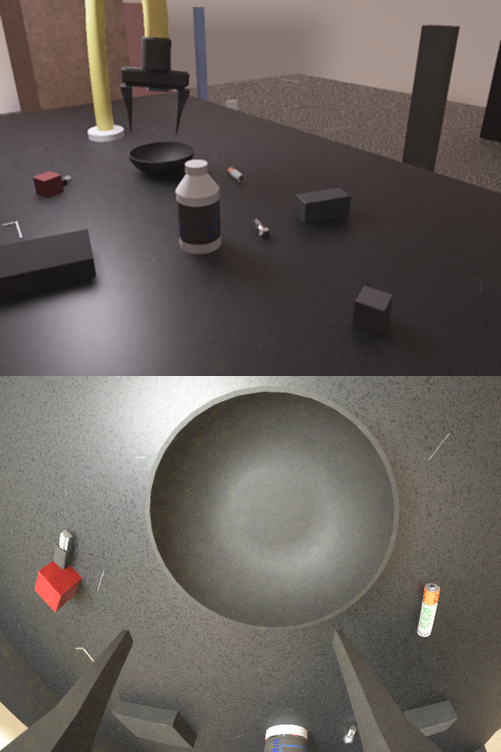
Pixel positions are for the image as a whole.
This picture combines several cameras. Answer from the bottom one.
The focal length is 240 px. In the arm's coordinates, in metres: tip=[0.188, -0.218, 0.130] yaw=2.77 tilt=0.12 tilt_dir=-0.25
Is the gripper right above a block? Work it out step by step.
Block: pixel (432, 717)
Where the gripper would land: (252, 551)
Gap right in the image ≈ 0.255 m
Gap up in the image ≈ -0.233 m
Image right, in the arm's axes = (cos(yaw), sin(yaw)) = (cos(2.77), sin(2.77)) = (-0.932, 0.363)
Image up, in the arm's axes = (-sin(yaw), cos(yaw)) = (-0.363, -0.932)
Move = gap right × image right + gap up × image up = 0.255 × (-0.932, 0.363) + (-0.233) × (-0.363, -0.932) = (-0.153, 0.310) m
Target = tip + move = (0.188, -0.218) + (-0.153, 0.310) = (0.035, 0.092) m
Distance to move = √((-0.153)² + 0.310²) = 0.346 m
Lined up (within 0.02 m)? 0.346 ≥ 0.02, so no
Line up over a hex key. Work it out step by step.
Hex key: pixel (86, 652)
Where the gripper would land: (252, 551)
Gap right in the image ≈ -0.233 m
Gap up in the image ≈ -0.156 m
Image right, in the arm's axes = (cos(yaw), sin(yaw)) = (cos(2.77), sin(2.77)) = (-0.932, 0.363)
Image up, in the arm's axes = (-sin(yaw), cos(yaw)) = (-0.363, -0.932)
Move = gap right × image right + gap up × image up = -0.233 × (-0.932, 0.363) + (-0.156) × (-0.363, -0.932) = (0.274, 0.061) m
Target = tip + move = (0.188, -0.218) + (0.274, 0.061) = (0.462, -0.157) m
Distance to move = √(0.274² + 0.061²) = 0.281 m
Lined up before the move (within 0.02 m)? 0.281 ≥ 0.02, so no
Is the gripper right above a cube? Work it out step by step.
Cube: pixel (57, 584)
Where the gripper would land: (252, 551)
Gap right in the image ≈ -0.186 m
Gap up in the image ≈ -0.027 m
Image right, in the arm's axes = (cos(yaw), sin(yaw)) = (cos(2.77), sin(2.77)) = (-0.932, 0.363)
Image up, in the arm's axes = (-sin(yaw), cos(yaw)) = (-0.363, -0.932)
Move = gap right × image right + gap up × image up = -0.186 × (-0.932, 0.363) + (-0.027) × (-0.363, -0.932) = (0.183, -0.042) m
Target = tip + move = (0.188, -0.218) + (0.183, -0.042) = (0.371, -0.260) m
Distance to move = √(0.183² + (-0.042)²) = 0.188 m
Lined up (within 0.02 m)? 0.188 ≥ 0.02, so no
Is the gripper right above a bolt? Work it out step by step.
Bolt: pixel (350, 736)
Where the gripper would land: (252, 551)
Gap right in the image ≈ 0.140 m
Gap up in the image ≈ -0.281 m
Image right, in the arm's axes = (cos(yaw), sin(yaw)) = (cos(2.77), sin(2.77)) = (-0.932, 0.363)
Image up, in the arm's axes = (-sin(yaw), cos(yaw)) = (-0.363, -0.932)
Move = gap right × image right + gap up × image up = 0.140 × (-0.932, 0.363) + (-0.281) × (-0.363, -0.932) = (-0.028, 0.313) m
Target = tip + move = (0.188, -0.218) + (-0.028, 0.313) = (0.160, 0.095) m
Distance to move = √((-0.028)² + 0.313²) = 0.314 m
Lined up (within 0.02 m)? 0.314 ≥ 0.02, so no
